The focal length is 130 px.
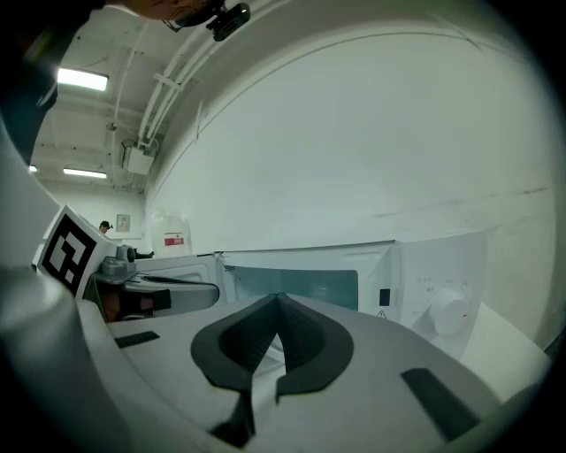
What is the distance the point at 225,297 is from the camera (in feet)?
0.971

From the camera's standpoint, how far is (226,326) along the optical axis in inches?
2.26

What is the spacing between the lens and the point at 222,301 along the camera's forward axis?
0.286 meters

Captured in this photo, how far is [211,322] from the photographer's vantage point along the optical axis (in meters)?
0.059

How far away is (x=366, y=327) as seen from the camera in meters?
0.053

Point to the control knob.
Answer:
(447, 310)

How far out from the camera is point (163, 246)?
33.96 inches

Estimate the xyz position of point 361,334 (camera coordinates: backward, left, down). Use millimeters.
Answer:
(-49, -39, 53)

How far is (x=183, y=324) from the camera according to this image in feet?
0.172

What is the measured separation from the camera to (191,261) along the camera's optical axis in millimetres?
251
